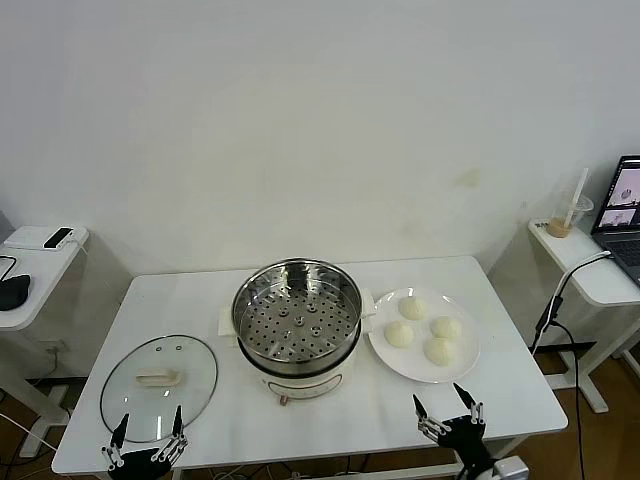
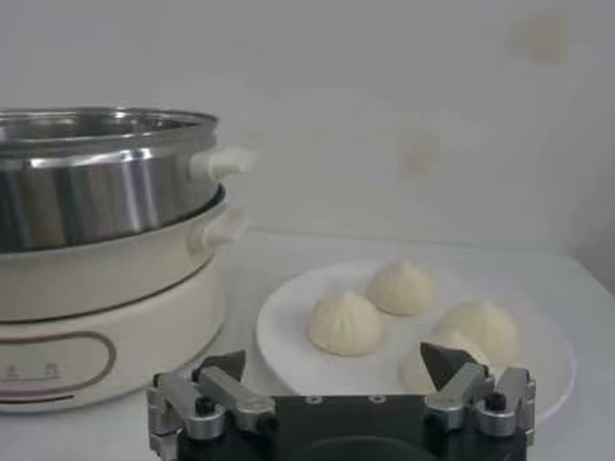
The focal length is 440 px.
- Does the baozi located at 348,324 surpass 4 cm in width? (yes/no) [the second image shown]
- yes
